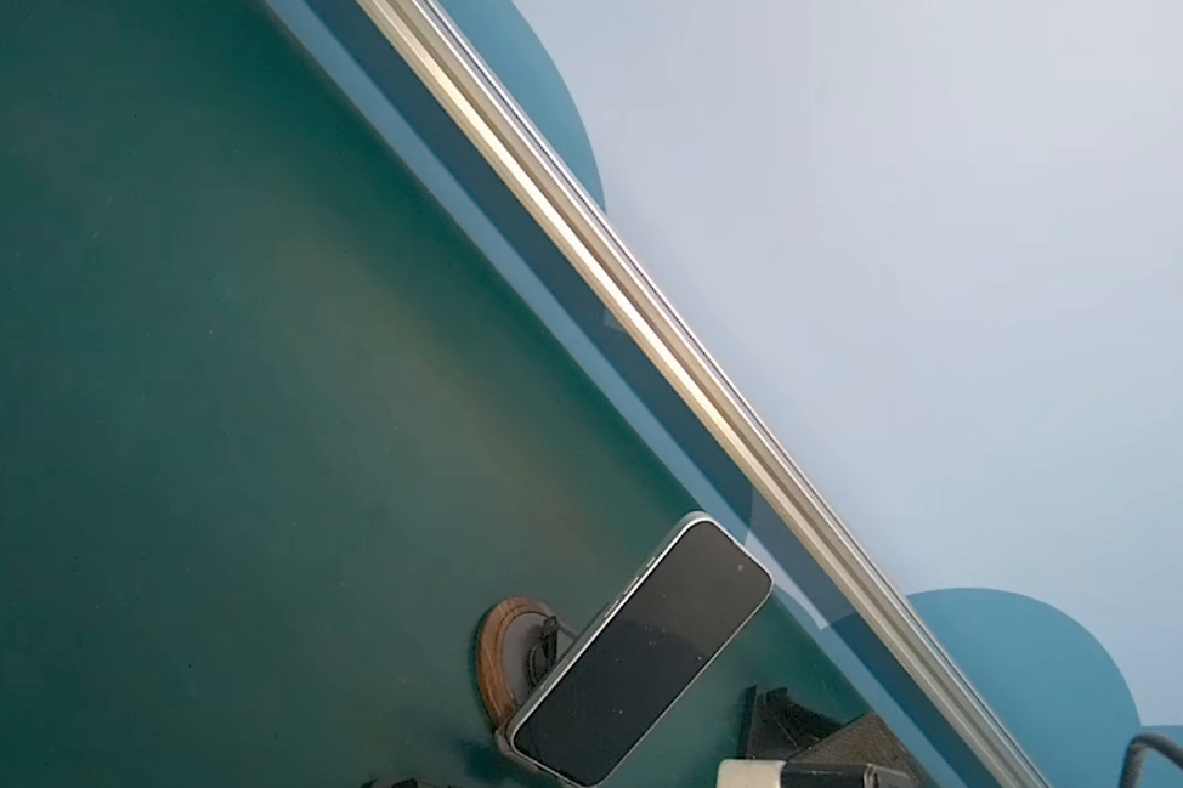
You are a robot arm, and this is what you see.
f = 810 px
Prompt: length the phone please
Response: About 14.4 cm.

